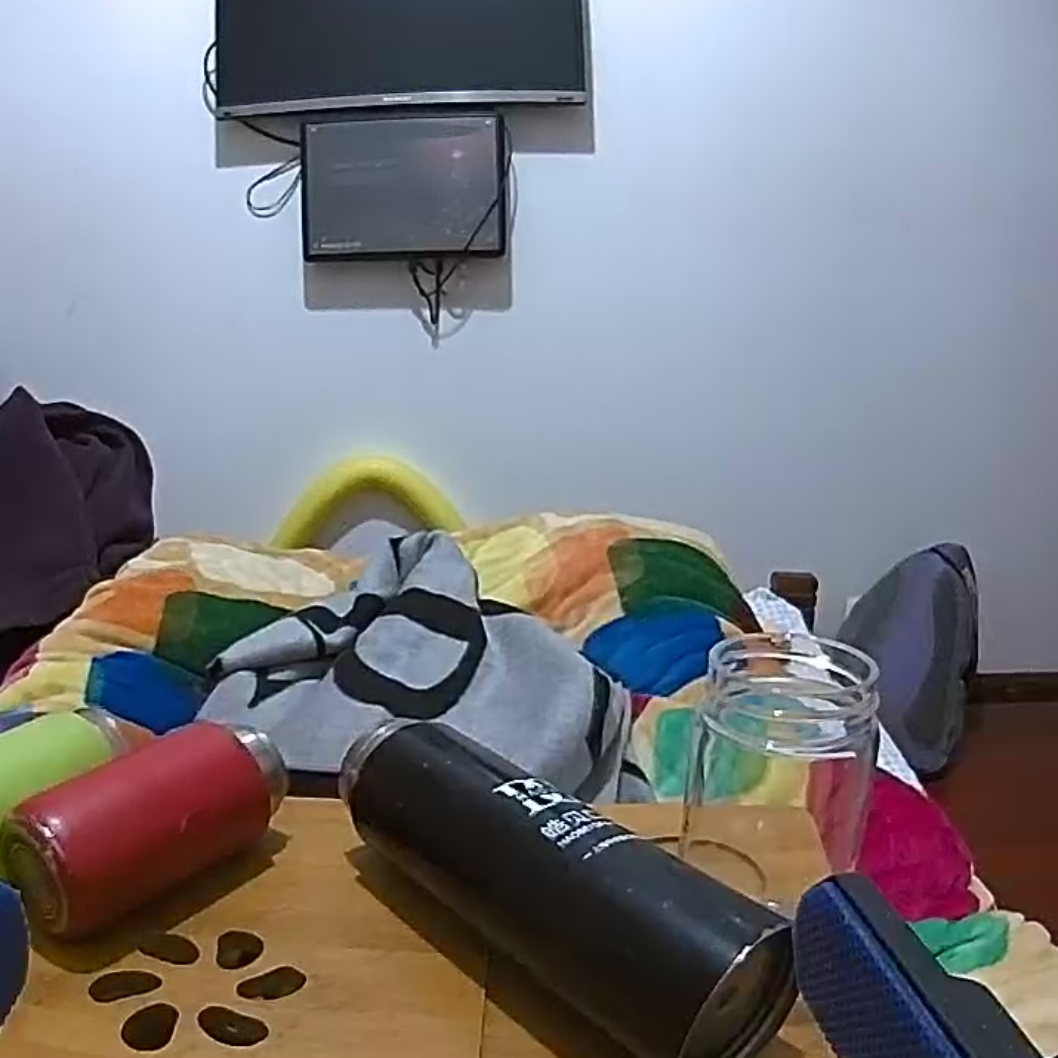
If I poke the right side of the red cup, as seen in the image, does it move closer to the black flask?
no
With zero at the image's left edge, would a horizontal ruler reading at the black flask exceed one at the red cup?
yes
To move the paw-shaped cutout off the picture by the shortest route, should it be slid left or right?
left
